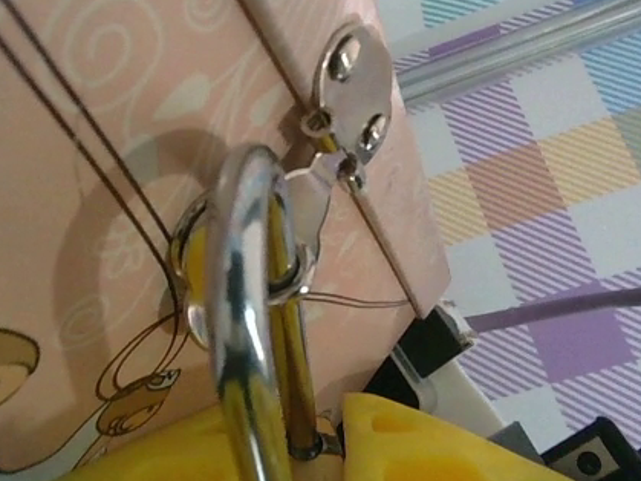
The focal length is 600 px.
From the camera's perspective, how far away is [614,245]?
0.665m

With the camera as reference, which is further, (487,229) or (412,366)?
(487,229)

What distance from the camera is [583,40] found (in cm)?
72.4

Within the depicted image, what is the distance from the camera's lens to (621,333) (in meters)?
0.641

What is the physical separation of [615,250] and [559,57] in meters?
0.248

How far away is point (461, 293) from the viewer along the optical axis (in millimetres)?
691

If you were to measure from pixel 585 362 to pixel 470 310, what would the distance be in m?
0.126

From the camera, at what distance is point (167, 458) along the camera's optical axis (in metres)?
0.072

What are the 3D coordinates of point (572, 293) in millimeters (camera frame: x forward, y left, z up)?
(663, -273, -56)

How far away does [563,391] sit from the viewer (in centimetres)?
64.0

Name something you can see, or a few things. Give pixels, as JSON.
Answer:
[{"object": "padlock", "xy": [240, 291]}]

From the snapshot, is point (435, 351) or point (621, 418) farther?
point (621, 418)

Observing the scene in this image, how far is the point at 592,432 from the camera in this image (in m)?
0.165

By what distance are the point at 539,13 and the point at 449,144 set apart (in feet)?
0.617

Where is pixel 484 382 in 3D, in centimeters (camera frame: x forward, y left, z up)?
(66.0, -17.5, -15.1)

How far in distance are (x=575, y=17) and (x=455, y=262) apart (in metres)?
0.329

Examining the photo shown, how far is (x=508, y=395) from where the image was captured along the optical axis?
0.650m

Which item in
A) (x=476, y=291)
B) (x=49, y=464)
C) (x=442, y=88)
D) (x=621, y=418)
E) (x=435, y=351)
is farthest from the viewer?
(x=442, y=88)
